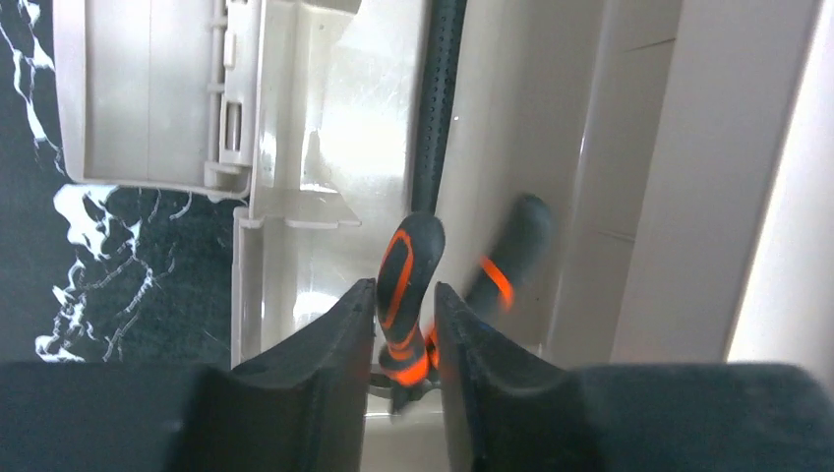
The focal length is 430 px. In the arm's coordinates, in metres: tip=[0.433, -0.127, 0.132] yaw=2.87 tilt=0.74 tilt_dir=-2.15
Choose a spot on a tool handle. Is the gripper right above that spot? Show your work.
Tool handle: at (418, 241)
Spot straight below the gripper: (402, 290)
Gap right in the image: about 0.003 m
Gap up in the image: about 0.019 m
Image right, in the arm's axes = (cos(yaw), sin(yaw)) = (cos(2.87), sin(2.87)) = (-0.963, 0.268)
Image up, in the arm's axes = (-sin(yaw), cos(yaw)) = (-0.268, -0.963)
Move = gap right * image right + gap up * image up = 0.003 * (-0.963, 0.268) + 0.019 * (-0.268, -0.963) = (-0.008, -0.017) m
New position = tip + move = (0.433, -0.127) + (-0.008, -0.017) = (0.425, -0.144) m
Distance to move = sqrt((-0.008)^2 + (-0.017)^2) = 0.019 m
Lined up (within 0.02 m)? 0.019 < 0.02, so yes
